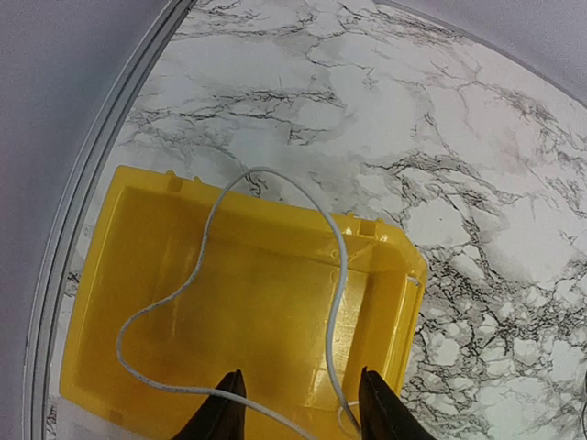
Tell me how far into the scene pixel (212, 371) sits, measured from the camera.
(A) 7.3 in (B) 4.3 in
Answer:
A
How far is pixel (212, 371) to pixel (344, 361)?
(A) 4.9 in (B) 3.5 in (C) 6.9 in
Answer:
B
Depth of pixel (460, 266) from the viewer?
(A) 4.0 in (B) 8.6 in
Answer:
B
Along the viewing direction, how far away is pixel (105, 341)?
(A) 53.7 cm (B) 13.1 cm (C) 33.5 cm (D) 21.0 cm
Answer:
B
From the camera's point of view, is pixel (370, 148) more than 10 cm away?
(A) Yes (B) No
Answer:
A
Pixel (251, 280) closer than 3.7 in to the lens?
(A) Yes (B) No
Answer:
B
